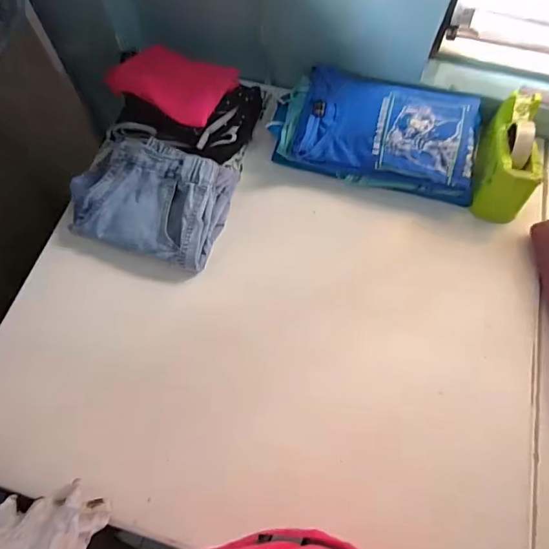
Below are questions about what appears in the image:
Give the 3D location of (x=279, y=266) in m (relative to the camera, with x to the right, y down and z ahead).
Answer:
(0.011, -0.016, 0.863)

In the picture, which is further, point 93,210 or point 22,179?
point 22,179

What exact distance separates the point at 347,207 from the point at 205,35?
0.413m

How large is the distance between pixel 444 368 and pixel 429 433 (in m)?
0.112

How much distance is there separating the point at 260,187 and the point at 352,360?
1.229ft

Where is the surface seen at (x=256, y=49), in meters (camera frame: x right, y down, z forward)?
(-0.033, -0.422, 0.811)

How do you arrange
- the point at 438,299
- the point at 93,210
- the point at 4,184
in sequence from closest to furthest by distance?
the point at 93,210 < the point at 438,299 < the point at 4,184

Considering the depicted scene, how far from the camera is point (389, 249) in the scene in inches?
32.37

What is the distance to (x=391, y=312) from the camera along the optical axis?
32.45 inches

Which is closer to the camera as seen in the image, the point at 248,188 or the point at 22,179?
the point at 248,188

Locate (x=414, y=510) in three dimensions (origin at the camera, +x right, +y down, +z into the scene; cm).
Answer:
(22.9, 38.7, 70.9)

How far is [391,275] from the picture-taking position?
825mm

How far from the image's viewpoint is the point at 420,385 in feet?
2.489

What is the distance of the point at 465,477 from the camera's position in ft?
2.179

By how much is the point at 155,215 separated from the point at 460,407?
22.75 inches

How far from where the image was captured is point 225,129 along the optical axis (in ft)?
2.509

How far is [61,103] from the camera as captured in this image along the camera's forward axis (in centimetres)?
149.1

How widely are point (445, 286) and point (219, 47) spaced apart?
60.7 centimetres

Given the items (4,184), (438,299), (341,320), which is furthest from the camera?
(4,184)

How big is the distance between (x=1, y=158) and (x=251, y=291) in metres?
1.082

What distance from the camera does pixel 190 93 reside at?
75.2 centimetres

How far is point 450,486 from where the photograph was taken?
68.0 cm

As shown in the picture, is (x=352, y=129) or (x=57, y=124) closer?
(x=352, y=129)
